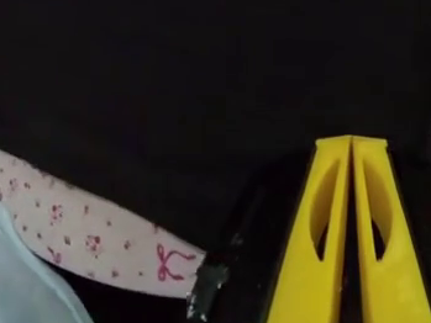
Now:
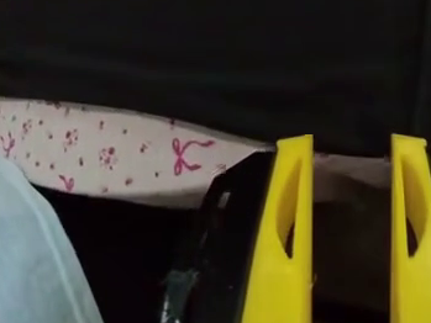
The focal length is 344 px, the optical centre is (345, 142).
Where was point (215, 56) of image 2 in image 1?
[201, 168]
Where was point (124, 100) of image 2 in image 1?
[109, 191]
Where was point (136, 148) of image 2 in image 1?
[120, 243]
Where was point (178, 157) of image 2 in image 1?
[161, 262]
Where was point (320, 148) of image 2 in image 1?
hidden
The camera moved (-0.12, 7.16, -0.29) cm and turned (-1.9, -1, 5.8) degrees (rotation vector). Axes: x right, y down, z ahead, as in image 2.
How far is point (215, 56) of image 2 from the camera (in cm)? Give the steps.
Same point in image 1: (201, 168)
Lens distortion: too large to triangulate
Depth: about 20.3 cm
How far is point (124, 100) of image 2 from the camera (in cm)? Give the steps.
Same point in image 1: (109, 191)
Lens distortion: too large to triangulate
Depth: about 20.9 cm
